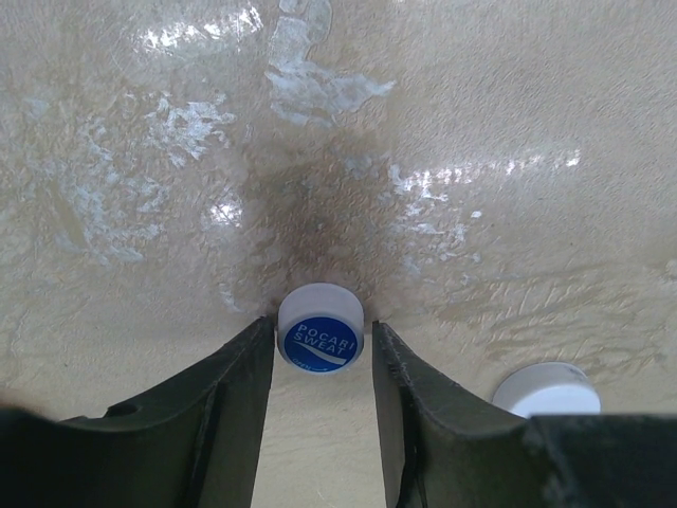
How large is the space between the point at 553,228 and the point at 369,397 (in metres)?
0.098

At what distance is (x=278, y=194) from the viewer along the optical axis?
5.02 inches

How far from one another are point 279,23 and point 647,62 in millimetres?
99

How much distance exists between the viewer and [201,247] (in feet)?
0.446

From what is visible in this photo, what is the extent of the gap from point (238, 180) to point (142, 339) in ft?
0.250

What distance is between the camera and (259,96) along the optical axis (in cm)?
11.3

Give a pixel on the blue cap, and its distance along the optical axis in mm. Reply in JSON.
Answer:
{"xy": [319, 341], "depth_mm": 137}

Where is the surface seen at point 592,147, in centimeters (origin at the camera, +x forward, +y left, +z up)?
(12.2, -7.4, 3.3)

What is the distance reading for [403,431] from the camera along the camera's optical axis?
7.2 centimetres

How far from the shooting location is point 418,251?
13.9 cm

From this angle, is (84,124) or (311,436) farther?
(311,436)

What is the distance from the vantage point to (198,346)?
15.7 centimetres

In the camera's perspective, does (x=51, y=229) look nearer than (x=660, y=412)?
Yes

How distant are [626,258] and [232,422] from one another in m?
0.138

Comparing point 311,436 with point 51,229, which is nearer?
point 51,229

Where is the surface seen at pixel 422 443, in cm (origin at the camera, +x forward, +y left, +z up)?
(5.6, -1.0, -2.5)

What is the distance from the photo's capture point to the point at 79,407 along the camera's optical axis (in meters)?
0.173

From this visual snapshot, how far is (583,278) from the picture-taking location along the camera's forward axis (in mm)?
146
